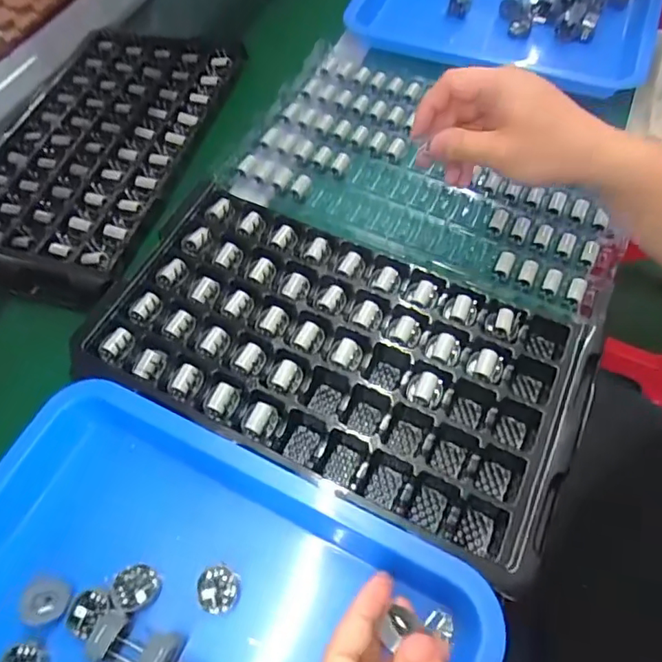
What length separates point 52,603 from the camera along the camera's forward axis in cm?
32.3

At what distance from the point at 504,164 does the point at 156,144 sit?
0.348m

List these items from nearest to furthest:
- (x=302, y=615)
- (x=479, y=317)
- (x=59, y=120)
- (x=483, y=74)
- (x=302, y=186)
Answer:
1. (x=302, y=615)
2. (x=483, y=74)
3. (x=479, y=317)
4. (x=302, y=186)
5. (x=59, y=120)

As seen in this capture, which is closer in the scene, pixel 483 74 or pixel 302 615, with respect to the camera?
pixel 302 615

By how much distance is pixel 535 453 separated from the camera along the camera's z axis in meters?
0.356

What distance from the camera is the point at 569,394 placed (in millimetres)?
373

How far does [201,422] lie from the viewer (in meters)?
0.365

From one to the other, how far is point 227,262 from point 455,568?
0.928ft

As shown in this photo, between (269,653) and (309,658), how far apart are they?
25 mm

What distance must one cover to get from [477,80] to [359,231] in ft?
0.497

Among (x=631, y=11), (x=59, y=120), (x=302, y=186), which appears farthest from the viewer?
(x=631, y=11)

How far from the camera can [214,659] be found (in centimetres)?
32.3

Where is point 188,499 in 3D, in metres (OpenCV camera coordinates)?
(-0.117, 0.137, 0.429)

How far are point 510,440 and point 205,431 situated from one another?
22.1 cm

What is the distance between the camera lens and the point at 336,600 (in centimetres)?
34.4

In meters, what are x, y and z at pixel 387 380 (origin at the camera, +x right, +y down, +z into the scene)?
(0.044, 0.039, 0.415)

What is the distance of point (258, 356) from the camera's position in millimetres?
408

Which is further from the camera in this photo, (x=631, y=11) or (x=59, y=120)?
(x=631, y=11)

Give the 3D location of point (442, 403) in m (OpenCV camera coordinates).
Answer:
(0.080, 0.052, 0.385)

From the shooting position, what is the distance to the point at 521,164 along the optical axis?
1.258 feet

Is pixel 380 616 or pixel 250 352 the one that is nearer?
pixel 380 616

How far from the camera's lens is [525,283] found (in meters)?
0.439

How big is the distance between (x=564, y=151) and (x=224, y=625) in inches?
15.21
